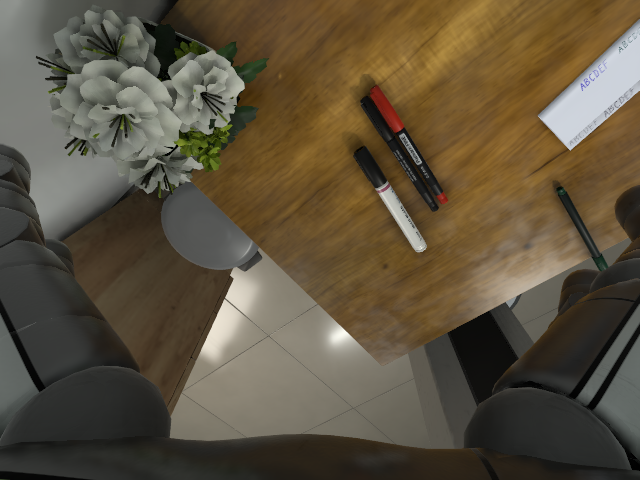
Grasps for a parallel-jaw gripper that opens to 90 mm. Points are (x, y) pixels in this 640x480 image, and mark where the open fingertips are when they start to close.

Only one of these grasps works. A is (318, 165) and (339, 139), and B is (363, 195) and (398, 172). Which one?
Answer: B

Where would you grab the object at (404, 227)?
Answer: [[377, 209], [407, 191]]

